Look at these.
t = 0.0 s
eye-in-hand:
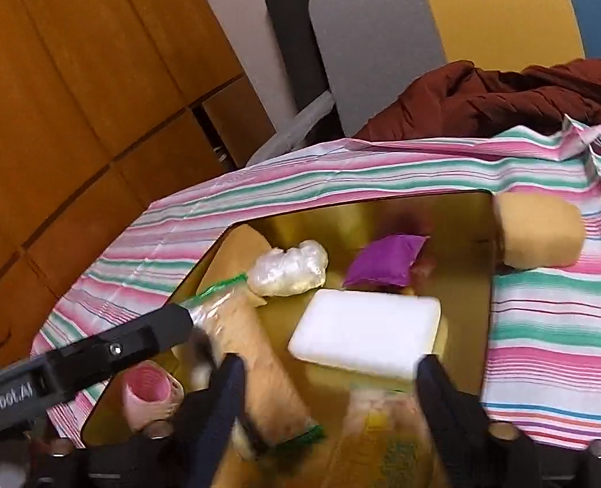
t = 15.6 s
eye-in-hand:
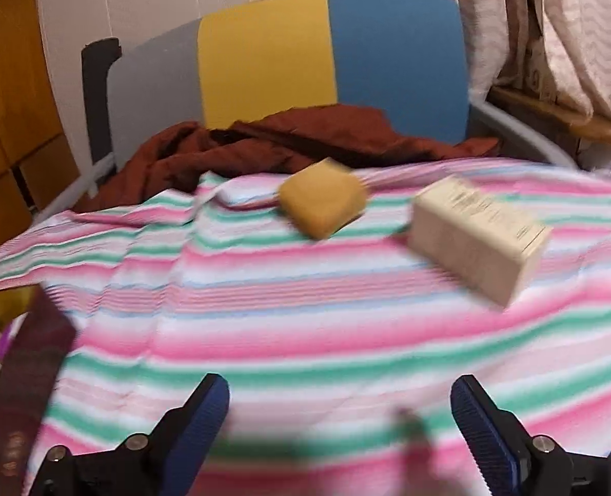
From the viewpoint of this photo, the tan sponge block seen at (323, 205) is 25.7 cm away.
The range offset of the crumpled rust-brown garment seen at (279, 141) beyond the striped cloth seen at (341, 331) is 27.2 cm.
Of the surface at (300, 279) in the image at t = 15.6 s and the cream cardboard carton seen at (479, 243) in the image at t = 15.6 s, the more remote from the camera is the surface at (300, 279) in the image at t = 15.6 s.
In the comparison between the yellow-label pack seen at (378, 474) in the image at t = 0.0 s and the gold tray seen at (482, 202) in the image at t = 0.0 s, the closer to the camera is the yellow-label pack.
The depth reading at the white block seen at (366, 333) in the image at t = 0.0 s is 22.3 cm.
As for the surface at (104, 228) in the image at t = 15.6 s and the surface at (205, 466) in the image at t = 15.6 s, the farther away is the surface at (104, 228) in the image at t = 15.6 s.
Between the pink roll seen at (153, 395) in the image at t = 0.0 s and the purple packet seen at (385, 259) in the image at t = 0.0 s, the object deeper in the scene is the purple packet.
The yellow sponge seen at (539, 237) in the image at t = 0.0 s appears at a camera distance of 19.2 cm.
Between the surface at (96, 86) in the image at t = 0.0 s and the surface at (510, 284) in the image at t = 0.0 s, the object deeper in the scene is the surface at (96, 86) in the image at t = 0.0 s.
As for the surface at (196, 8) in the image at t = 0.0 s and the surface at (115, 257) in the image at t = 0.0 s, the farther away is the surface at (196, 8) in the image at t = 0.0 s.
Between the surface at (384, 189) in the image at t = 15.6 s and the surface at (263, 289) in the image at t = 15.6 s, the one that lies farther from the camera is the surface at (384, 189) in the image at t = 15.6 s.
